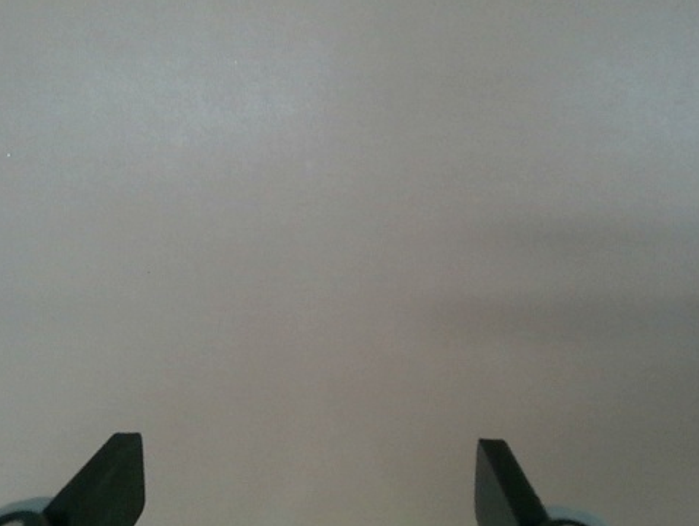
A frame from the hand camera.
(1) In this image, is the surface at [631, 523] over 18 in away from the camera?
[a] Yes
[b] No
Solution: a
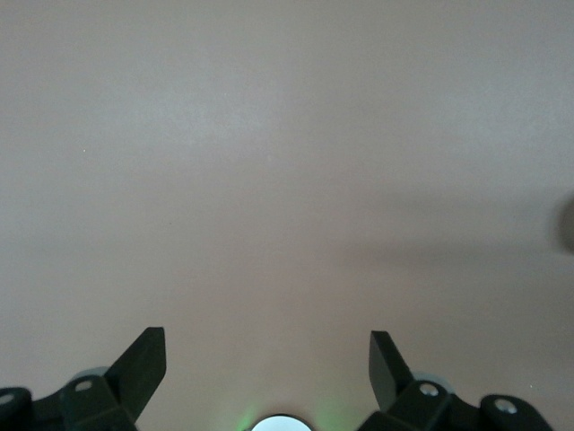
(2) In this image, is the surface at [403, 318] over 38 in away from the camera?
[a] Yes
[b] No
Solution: b
